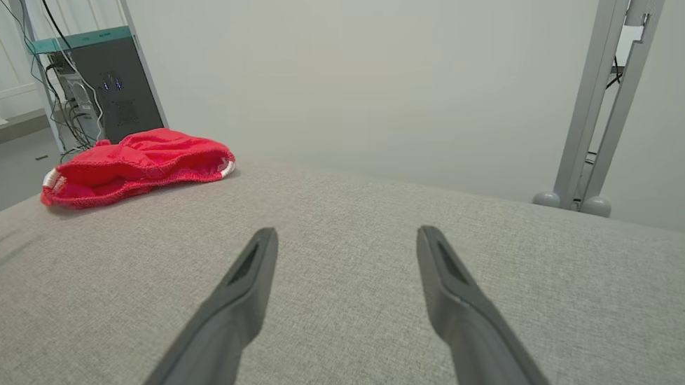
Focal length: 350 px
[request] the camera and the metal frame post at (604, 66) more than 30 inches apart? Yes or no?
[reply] No.
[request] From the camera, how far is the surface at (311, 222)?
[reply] Approximately 12.0 inches.
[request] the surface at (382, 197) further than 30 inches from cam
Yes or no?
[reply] No.
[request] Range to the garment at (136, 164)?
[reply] Approximately 14.7 inches.
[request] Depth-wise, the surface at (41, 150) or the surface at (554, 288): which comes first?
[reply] The surface at (554, 288).
